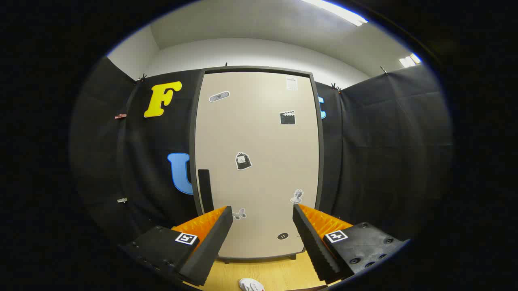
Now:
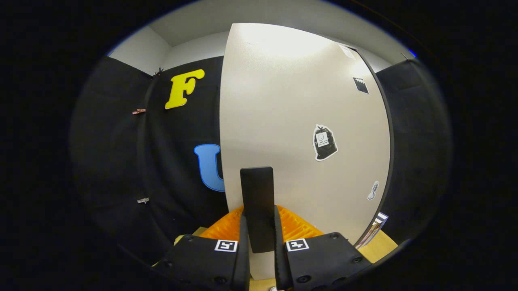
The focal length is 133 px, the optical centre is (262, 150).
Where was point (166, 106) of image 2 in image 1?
[145, 115]
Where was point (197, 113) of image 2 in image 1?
[172, 123]
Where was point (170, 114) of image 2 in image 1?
[148, 122]
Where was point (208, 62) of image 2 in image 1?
[187, 74]
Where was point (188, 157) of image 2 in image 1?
[161, 163]
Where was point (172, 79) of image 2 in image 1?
[153, 88]
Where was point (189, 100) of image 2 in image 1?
[165, 111]
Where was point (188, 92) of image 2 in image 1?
[166, 103]
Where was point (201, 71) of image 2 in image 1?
[179, 83]
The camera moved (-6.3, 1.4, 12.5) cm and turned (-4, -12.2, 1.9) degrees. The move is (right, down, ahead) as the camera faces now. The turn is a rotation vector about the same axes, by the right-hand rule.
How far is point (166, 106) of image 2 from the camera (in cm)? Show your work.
Same point in image 1: (145, 115)
Lens distortion: too large to triangulate
Estimated depth ≈ 62.5 cm
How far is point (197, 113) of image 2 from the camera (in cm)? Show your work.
Same point in image 1: (172, 123)
Lens distortion: too large to triangulate
Estimated depth ≈ 65.5 cm
